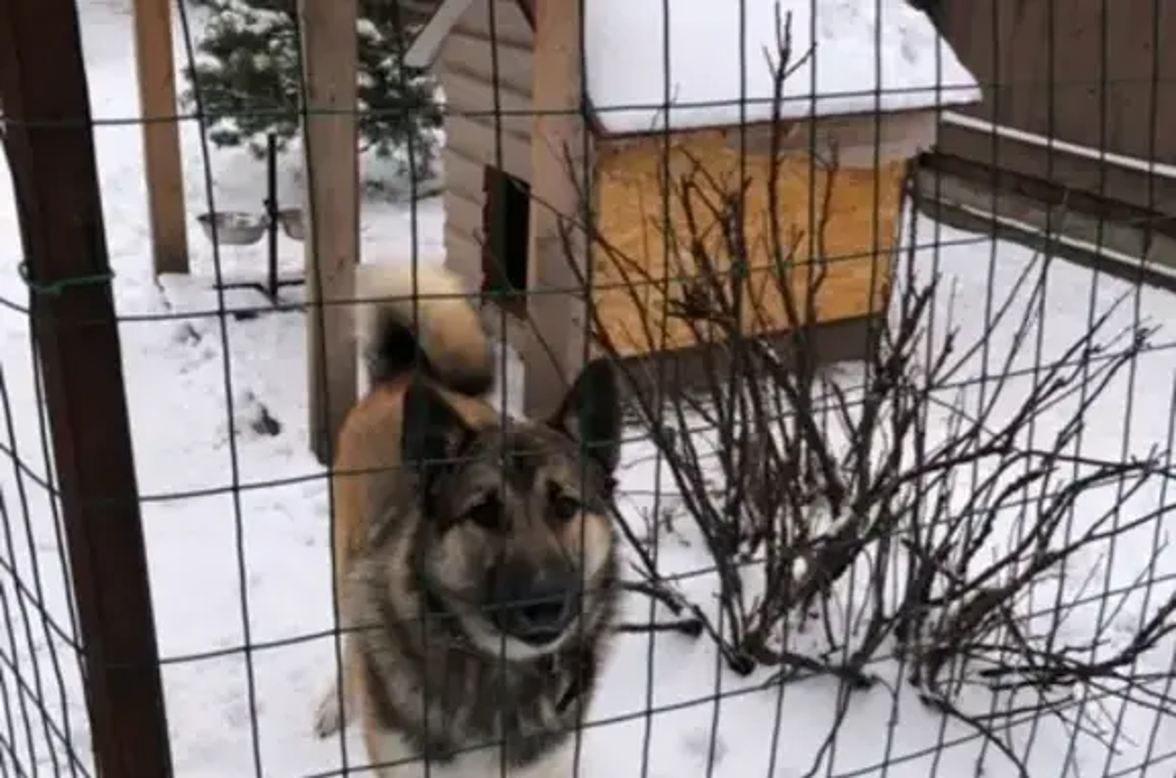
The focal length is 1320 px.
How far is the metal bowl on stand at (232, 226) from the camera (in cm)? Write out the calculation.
Opposite edges: (197, 221), (268, 221)
True span ~ 29.6 cm
Span in the image = 268 - 197 = 71 px
Depth = focal length * true span / span in the image = 1320 * 29.6 / 71 = 550.3 cm
